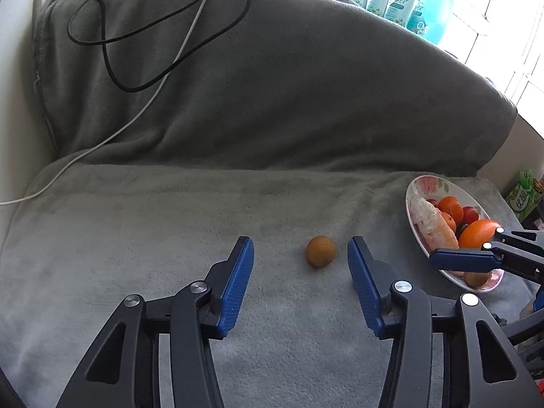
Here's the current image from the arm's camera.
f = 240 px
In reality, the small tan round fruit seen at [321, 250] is 0.027 m wide.
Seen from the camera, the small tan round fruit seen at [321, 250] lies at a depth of 0.187 m.
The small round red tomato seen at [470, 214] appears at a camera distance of 0.256 m.
